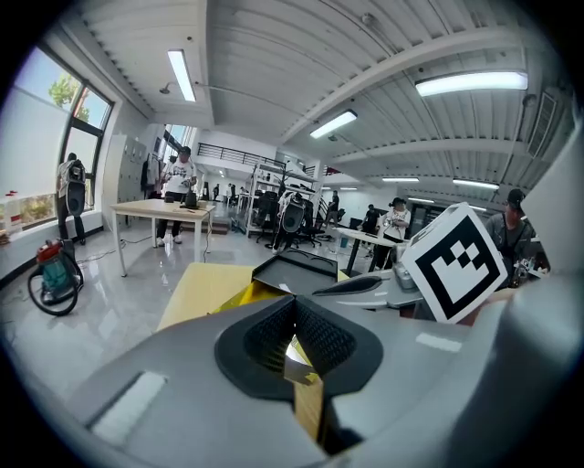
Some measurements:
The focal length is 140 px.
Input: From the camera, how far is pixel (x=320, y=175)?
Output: 1408cm
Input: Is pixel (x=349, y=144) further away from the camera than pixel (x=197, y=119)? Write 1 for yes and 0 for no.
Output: 1
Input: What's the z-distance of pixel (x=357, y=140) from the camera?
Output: 950cm
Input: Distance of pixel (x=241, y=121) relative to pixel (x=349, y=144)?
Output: 913cm
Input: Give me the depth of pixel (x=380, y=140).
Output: 850cm
